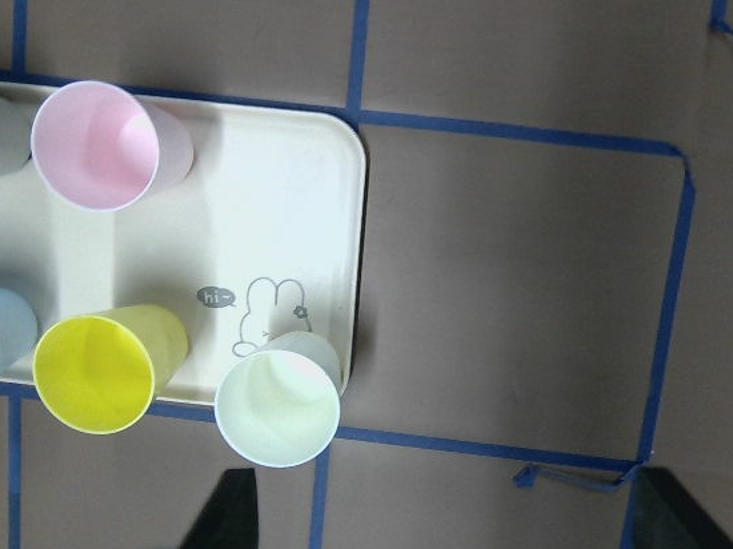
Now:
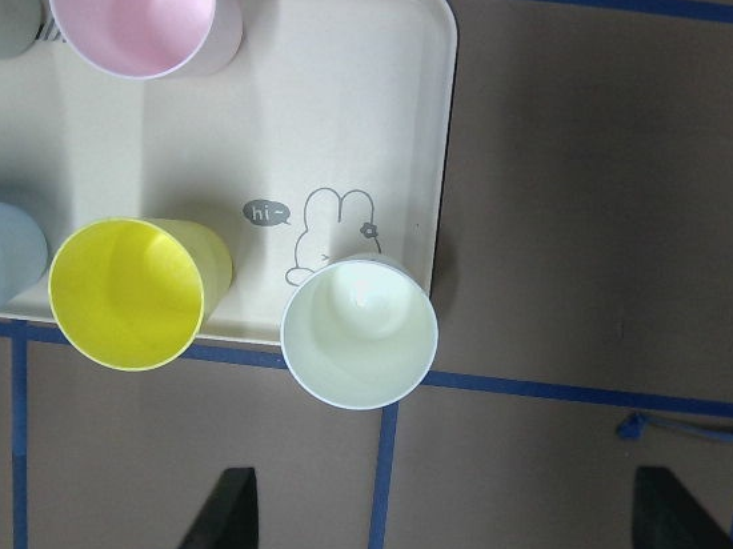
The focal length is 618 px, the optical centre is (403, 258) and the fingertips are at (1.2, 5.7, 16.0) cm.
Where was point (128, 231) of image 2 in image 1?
[97, 323]
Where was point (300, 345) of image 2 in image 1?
[235, 413]
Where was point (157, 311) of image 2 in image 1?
[122, 383]
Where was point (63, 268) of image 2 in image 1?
[45, 352]
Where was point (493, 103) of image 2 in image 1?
[400, 211]
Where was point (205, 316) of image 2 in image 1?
[161, 386]
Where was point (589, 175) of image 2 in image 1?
[484, 268]
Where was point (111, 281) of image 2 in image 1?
[84, 361]
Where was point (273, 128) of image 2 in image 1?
[220, 230]
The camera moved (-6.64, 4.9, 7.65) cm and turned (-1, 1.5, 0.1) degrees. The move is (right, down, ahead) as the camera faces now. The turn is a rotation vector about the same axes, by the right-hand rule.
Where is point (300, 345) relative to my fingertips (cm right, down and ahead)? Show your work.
In image 1: (235, 413)
Lens distortion: small
With the camera's turn undone = (235, 413) rotated by (1, -1.5, -0.1) degrees = (219, 403)
Parallax in x = 219 − 300 = -81 px
Pixels from centre = 219 − 403 = -184 px
Depth = (focal length × move right − pixels from centre × move ahead) ÷ parallax = (618 × (-6.64) − (-184) × 7.65) ÷ (-81) = (-4103.52 − (-1407.6)) ÷ (-81) = -2695.92 ÷ (-81) = 33.3 cm
Right of the camera = (x − centre x) × depth ÷ focal length = (300 − 403) × 33.3 ÷ 618 = -5.5 cm
Down from the camera = (y − centre y) × depth ÷ focal length = (345 − 258) × 33.3 ÷ 618 = 4.7 cm
Offset = (right, down, depth) − fingertips = (-5.5, 4.7, 33.3) − (1.2, 5.7, 16.0) = (-6.7, -1.0, 17.3) cm
If I closed now, would that point be between the fingertips? no
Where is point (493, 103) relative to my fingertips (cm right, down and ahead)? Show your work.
In image 1: (400, 211)
Lens distortion: small
With the camera's turn undone = (400, 211) rotated by (1, -1.5, -0.1) degrees = (384, 200)
Parallax in x = 384 − 493 = -109 px
Pixels from centre = 384 − 403 = -19 px
Depth = (focal length × move right − pixels from centre × move ahead) ÷ parallax = (618 × (-6.64) − (-19) × 7.65) ÷ (-109) = (-4103.52 − (-145.35)) ÷ (-109) = -3958.17 ÷ (-109) = 36.3 cm
Right of the camera = (x − centre x) × depth ÷ focal length = (493 − 403) × 36.3 ÷ 618 = 5.3 cm
Down from the camera = (y − centre y) × depth ÷ focal length = (103 − 258) × 36.3 ÷ 618 = -9.1 cm
Offset = (right, down, depth) − fingertips = (5.3, -9.1, 36.3) − (1.2, 5.7, 16.0) = (4.1, -14.8, 20.3) cm
If I closed now, would that point be between the fingertips? no
